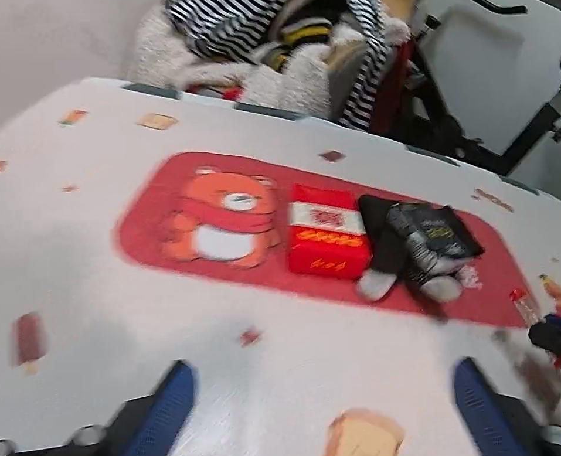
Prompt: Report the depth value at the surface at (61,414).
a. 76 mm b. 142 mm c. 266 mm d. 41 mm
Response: b

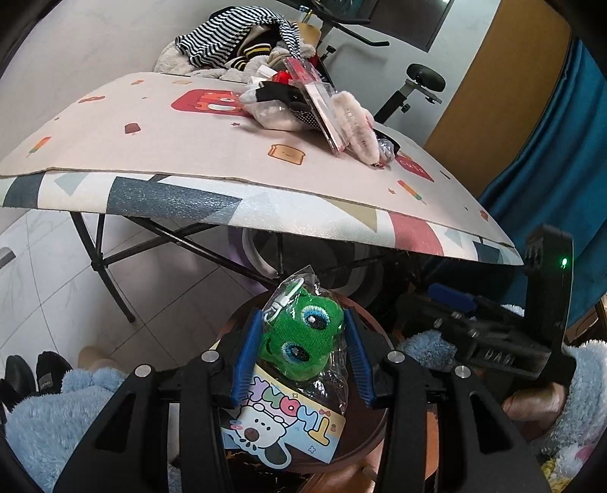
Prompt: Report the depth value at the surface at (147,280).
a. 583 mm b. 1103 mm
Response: a

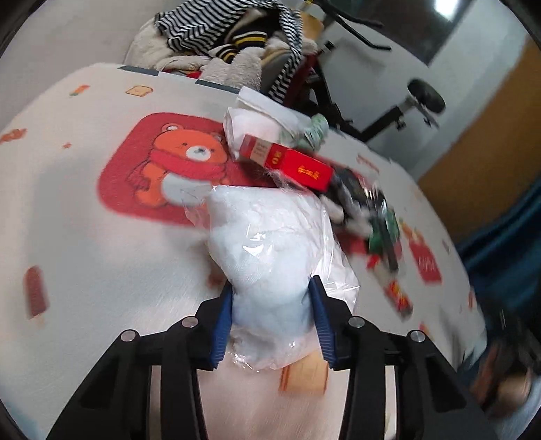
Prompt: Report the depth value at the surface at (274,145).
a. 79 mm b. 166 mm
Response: b

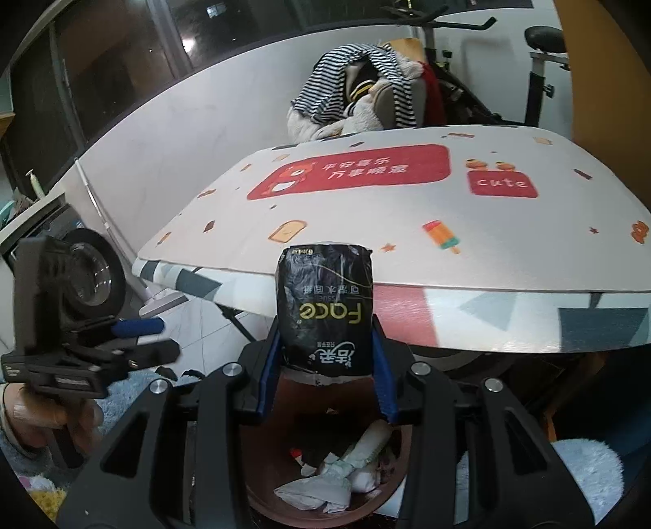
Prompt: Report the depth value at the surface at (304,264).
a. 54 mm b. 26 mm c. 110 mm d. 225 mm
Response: c

